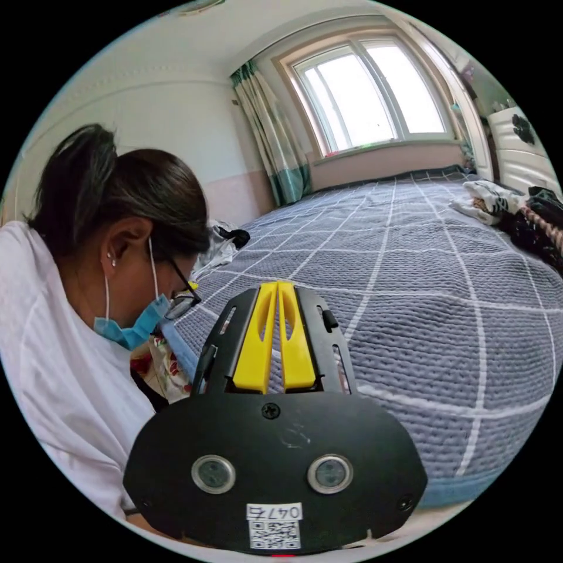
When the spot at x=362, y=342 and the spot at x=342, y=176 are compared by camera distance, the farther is the spot at x=342, y=176.
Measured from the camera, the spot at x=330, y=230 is 61.8 cm away.
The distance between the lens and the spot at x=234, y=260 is 69.4 cm.
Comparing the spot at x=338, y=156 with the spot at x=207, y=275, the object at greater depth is the spot at x=338, y=156.
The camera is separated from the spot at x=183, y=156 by 120.3 cm.
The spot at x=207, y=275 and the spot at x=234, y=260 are 13.4 cm apart.
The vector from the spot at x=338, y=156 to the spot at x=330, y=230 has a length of 165.4 cm.
